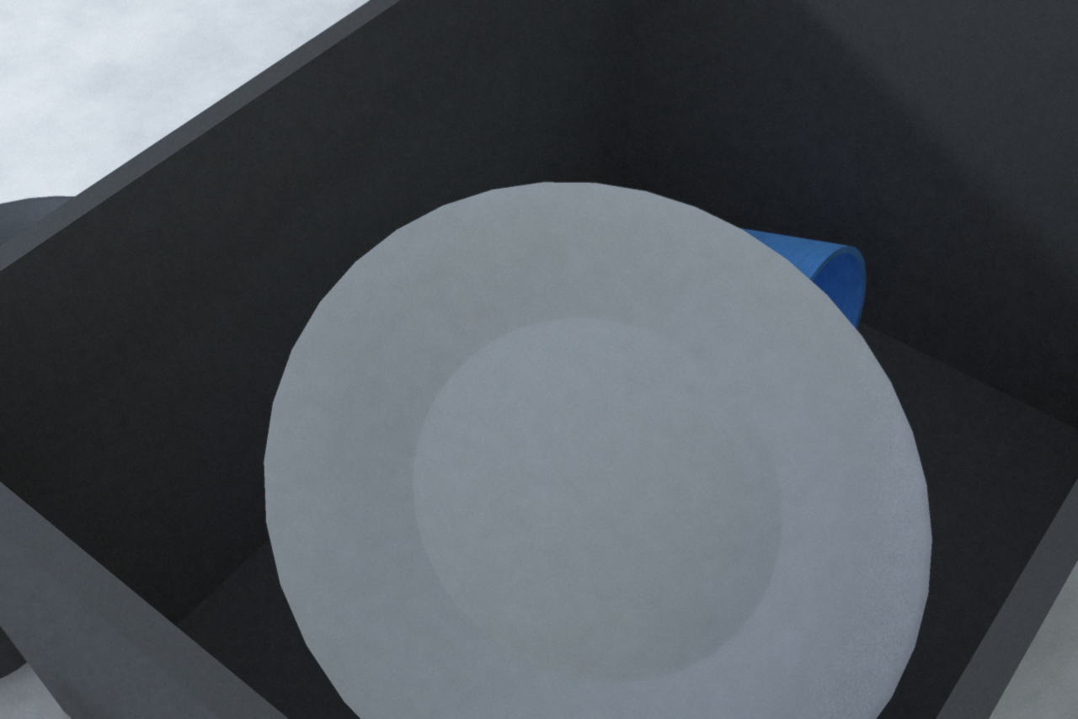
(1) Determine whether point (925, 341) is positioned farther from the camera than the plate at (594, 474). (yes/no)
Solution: yes
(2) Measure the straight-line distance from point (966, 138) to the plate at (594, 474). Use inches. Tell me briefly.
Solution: 8.9 inches
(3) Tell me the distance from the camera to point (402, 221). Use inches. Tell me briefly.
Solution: Estimated at 20.3 inches.
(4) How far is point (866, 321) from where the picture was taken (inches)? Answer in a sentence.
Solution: Point (866, 321) sits about 24.7 inches away.
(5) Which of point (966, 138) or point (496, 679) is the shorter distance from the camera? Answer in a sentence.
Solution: I'd say point (496, 679).
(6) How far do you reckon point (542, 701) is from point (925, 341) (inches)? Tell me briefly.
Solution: Close to 12.1 inches.
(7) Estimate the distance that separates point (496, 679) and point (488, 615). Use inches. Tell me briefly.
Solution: Looks like 0.9 inches.
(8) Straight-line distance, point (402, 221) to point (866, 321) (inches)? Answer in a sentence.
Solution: That's roughly 10.1 inches.
